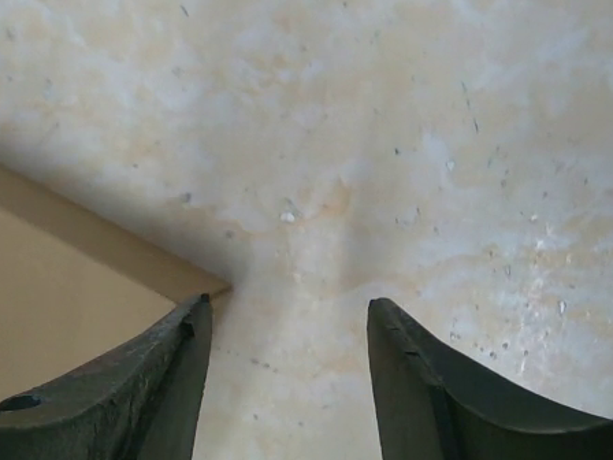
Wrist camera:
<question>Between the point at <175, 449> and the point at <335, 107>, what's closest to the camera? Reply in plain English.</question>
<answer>Between the point at <175, 449> and the point at <335, 107>, the one more in the foreground is the point at <175, 449>.</answer>
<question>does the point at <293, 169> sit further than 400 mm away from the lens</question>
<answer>No</answer>
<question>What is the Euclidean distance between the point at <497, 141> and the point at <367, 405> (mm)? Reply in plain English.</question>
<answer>The 3D distance between the point at <497, 141> and the point at <367, 405> comes to 145 mm.</answer>
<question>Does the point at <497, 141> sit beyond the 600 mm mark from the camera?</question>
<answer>No</answer>
